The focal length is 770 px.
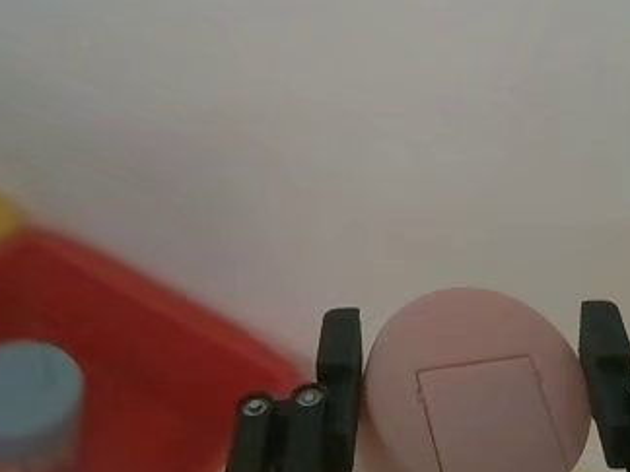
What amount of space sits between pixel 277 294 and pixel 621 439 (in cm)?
27.4

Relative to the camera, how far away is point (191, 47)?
0.365m

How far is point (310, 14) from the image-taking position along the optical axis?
12.87 inches

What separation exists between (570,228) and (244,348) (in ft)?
0.568

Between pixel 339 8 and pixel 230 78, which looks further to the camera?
pixel 230 78

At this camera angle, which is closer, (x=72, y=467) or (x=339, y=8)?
(x=339, y=8)

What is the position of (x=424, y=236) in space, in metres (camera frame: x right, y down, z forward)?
(0.050, 0.000, 0.348)

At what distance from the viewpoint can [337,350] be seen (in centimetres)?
15.9

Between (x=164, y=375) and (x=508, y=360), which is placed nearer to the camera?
(x=508, y=360)

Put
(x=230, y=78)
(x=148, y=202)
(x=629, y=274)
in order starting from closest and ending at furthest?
1. (x=629, y=274)
2. (x=230, y=78)
3. (x=148, y=202)

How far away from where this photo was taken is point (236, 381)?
1.312ft

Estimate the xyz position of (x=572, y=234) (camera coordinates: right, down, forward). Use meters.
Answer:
(0.107, 0.000, 0.308)

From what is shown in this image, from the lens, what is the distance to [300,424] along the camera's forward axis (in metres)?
0.145

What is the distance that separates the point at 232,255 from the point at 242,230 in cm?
1.6

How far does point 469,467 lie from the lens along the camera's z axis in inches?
5.80

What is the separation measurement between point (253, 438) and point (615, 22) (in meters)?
0.204

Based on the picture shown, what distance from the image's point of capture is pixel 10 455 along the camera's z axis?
13.02 inches

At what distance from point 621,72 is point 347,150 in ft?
0.422

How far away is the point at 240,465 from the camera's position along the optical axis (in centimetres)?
13.9

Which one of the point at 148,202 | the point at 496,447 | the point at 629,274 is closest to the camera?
the point at 496,447

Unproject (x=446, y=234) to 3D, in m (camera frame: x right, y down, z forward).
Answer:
(0.059, -0.001, 0.341)

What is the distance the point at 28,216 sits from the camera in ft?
1.489

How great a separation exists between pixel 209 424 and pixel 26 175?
0.168 meters
